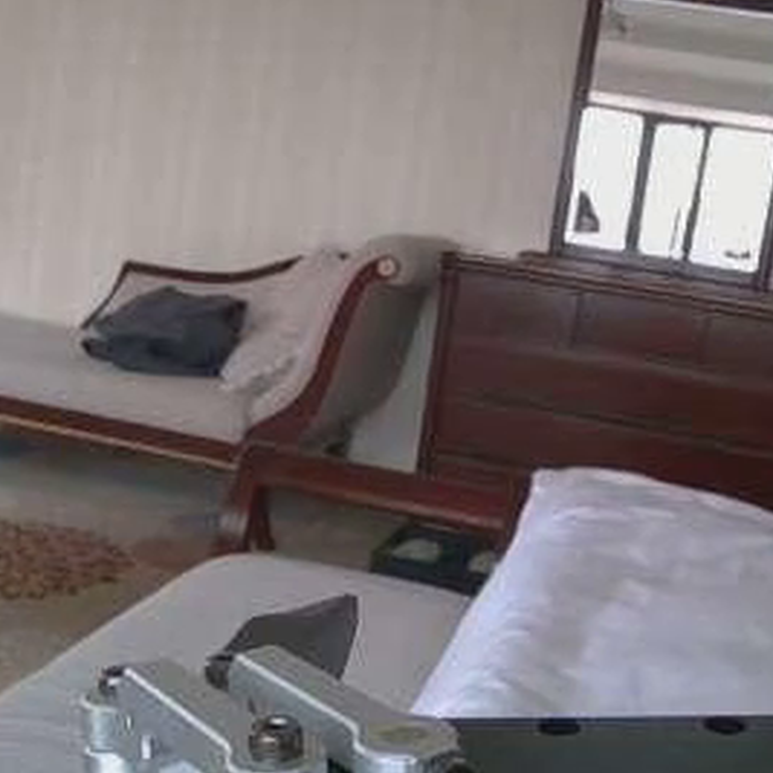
> Planning a pinch grasp: is the black cloth at 163,334 narrower than the 0.6 meters finger gap?
yes
> How big is the black cloth at 163,334 along its longest side (meters)? Just the number.
0.43
> depth of the black cloth at 163,334
[meters] Just the number.
3.23
